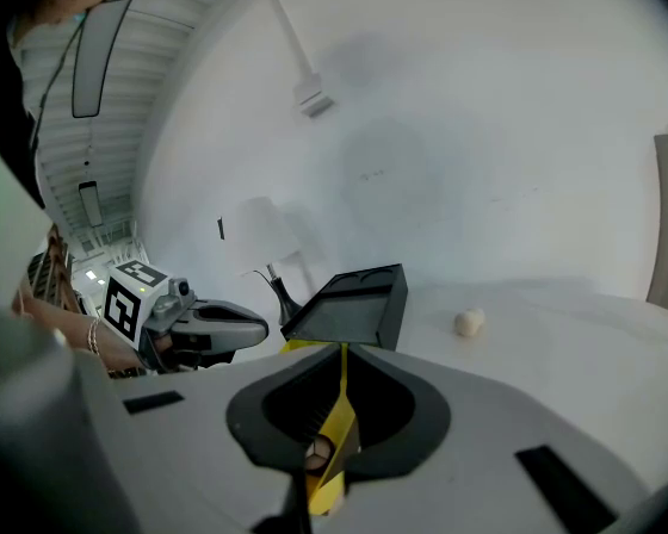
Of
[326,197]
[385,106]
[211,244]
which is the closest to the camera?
[385,106]

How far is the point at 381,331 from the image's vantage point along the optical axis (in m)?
0.246

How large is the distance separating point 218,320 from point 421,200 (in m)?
0.447

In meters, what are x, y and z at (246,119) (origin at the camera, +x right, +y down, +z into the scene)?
(-0.325, -0.522, 0.496)

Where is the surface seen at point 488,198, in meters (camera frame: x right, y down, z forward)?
(0.345, -0.152, 0.303)

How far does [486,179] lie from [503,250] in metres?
0.177

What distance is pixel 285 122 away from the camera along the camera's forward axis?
0.443 m

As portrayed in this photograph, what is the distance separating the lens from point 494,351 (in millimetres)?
195

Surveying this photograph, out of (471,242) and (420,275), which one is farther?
(420,275)

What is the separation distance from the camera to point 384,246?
463 mm

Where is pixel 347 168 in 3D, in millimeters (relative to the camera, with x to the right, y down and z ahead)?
(33, -257, 427)

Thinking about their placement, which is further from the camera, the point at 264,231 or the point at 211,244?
the point at 211,244

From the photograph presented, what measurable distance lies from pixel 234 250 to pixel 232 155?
0.455 m

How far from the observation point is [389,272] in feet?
1.400

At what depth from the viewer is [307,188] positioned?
0.502 m

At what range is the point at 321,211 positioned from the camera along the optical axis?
1.670ft

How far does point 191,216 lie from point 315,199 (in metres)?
0.888

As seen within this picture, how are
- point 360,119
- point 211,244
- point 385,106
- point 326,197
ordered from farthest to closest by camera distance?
point 211,244, point 326,197, point 360,119, point 385,106

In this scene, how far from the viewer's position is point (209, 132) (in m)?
0.598

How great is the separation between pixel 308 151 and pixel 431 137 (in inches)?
12.90

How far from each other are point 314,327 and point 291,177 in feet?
1.432

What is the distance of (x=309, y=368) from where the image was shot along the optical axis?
0.252ft

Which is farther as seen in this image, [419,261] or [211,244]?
[211,244]
